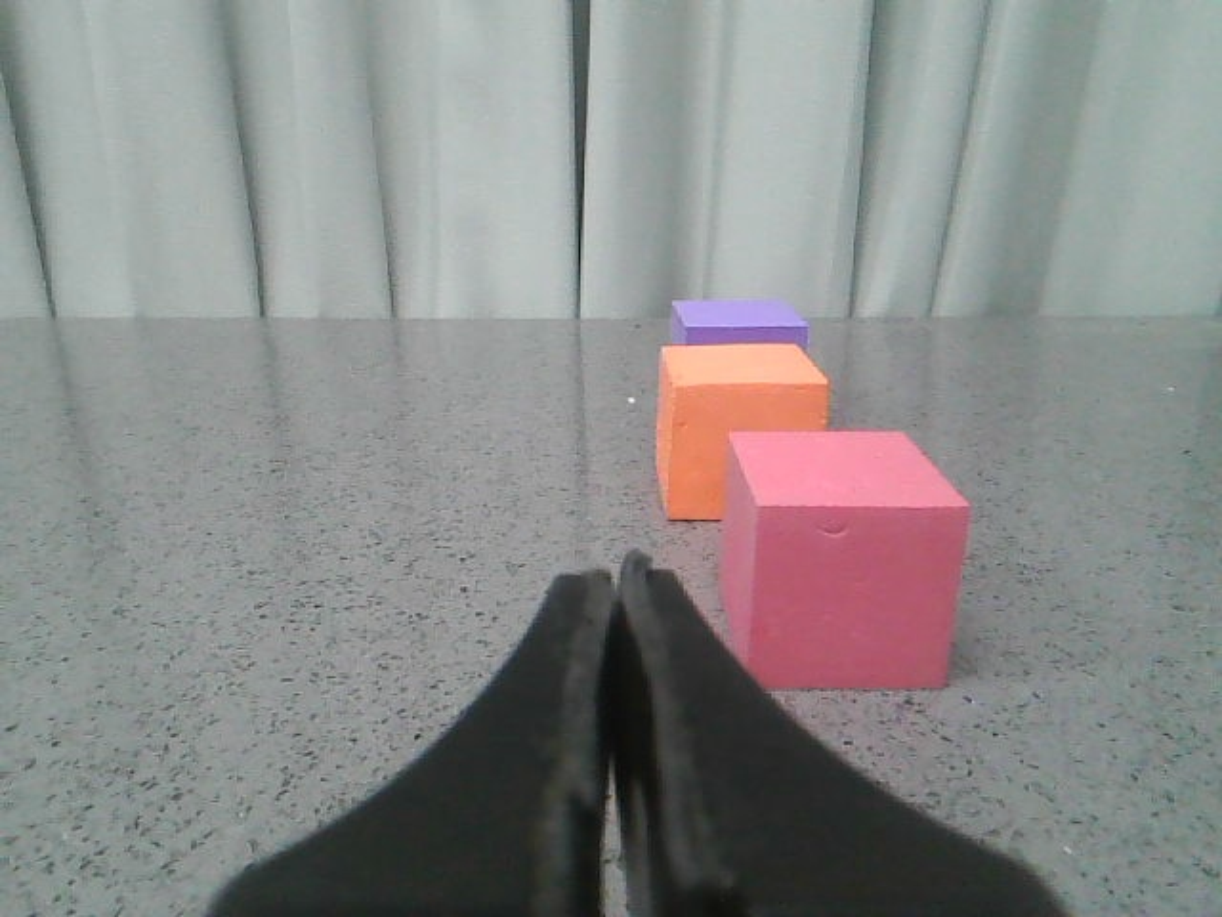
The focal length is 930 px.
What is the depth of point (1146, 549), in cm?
36.5
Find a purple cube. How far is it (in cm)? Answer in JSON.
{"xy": [697, 319], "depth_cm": 47.3}
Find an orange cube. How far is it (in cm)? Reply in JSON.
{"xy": [718, 390], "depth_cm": 37.0}
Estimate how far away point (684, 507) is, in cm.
38.7
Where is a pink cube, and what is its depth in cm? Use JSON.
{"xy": [846, 526], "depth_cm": 26.3}
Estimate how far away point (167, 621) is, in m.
0.317
